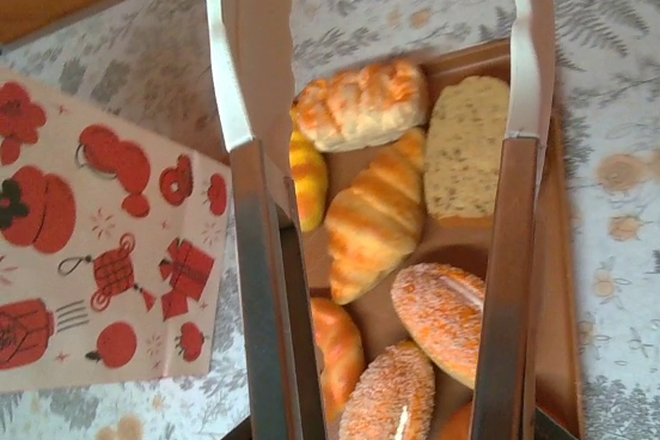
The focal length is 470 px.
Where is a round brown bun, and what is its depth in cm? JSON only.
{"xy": [389, 409], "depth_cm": 31.8}
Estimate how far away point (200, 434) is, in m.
0.455
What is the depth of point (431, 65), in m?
0.388
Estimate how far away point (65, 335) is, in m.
0.327
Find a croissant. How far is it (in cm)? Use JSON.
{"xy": [376, 218], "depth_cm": 34.4}
